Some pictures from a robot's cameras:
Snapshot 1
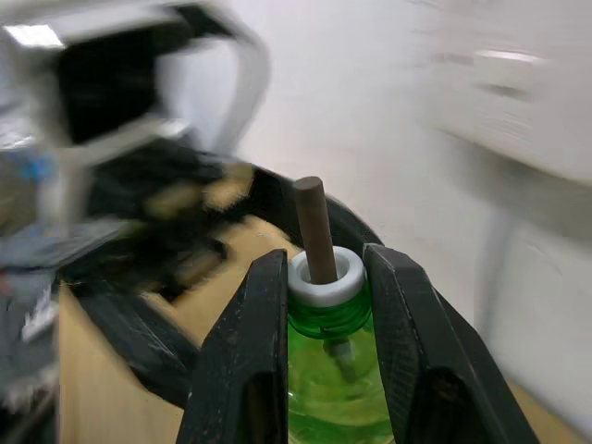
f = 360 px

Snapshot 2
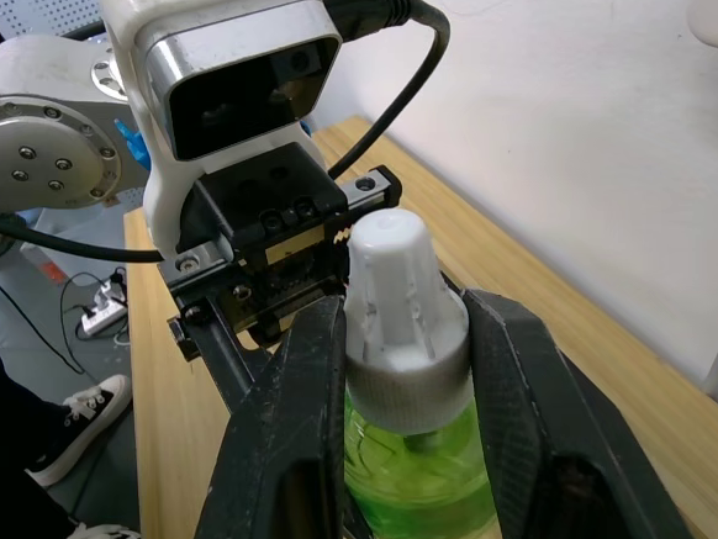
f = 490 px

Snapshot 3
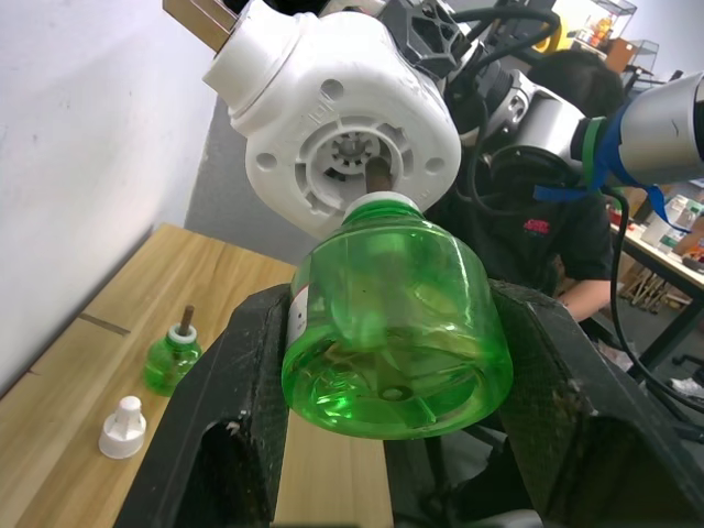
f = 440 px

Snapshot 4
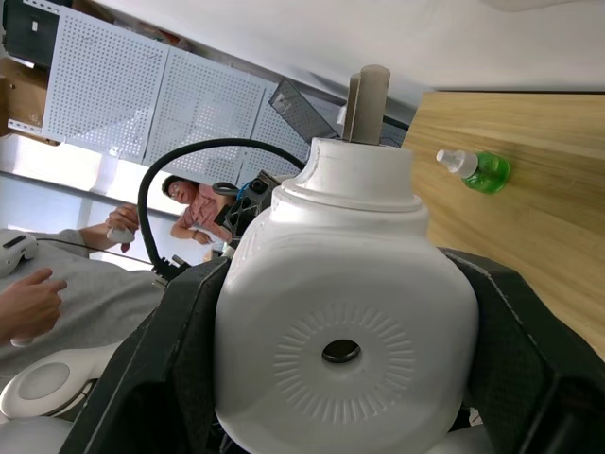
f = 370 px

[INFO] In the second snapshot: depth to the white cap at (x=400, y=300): 8 cm
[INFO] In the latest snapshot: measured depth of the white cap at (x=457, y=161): 41 cm
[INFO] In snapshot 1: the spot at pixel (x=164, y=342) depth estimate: 10 cm
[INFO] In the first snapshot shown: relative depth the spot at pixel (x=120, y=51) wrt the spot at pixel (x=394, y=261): 2 cm
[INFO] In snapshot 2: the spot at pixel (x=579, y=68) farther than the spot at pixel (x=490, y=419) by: 20 cm
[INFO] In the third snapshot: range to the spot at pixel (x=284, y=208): 13 cm
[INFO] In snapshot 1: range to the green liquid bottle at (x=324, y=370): 9 cm
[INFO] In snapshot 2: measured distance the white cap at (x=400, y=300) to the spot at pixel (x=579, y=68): 27 cm
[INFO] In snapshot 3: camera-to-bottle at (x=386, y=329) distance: 7 cm
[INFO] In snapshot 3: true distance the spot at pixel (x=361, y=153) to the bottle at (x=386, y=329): 7 cm
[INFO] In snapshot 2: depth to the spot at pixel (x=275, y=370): 7 cm
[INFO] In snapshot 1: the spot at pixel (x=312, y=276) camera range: 9 cm
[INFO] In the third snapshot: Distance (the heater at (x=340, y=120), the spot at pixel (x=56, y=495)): 28 cm
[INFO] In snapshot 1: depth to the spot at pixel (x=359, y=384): 9 cm
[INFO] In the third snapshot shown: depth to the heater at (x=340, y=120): 11 cm
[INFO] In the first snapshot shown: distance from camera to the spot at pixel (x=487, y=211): 24 cm
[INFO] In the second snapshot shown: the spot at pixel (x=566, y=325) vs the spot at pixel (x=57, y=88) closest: the spot at pixel (x=57, y=88)
